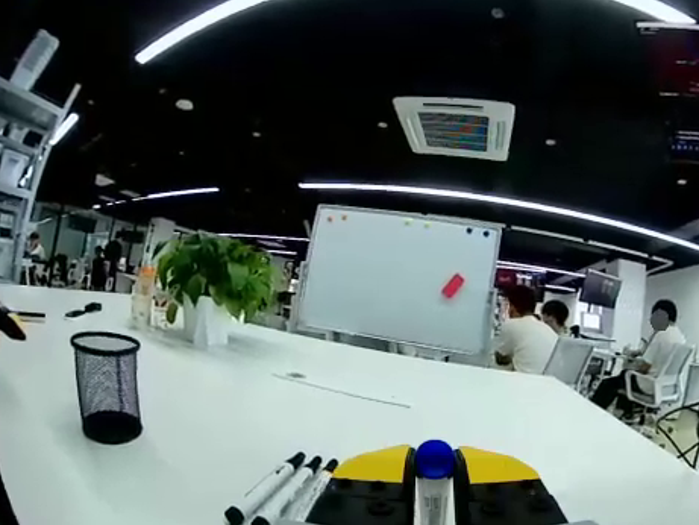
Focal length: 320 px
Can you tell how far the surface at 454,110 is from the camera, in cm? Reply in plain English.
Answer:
The surface at 454,110 is at a depth of 222.2 cm.
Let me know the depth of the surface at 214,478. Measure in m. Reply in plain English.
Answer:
The camera sees the surface at 214,478 at a depth of 0.223 m.
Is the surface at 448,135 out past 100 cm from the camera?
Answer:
Yes.
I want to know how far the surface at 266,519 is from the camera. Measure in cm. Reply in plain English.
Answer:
Along the camera's viewing axis, the surface at 266,519 is 16.9 cm out.
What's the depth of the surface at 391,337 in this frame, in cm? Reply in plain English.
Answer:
The surface at 391,337 lies at roughly 141.6 cm from the camera.
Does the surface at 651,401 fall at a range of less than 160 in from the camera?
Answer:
Yes.
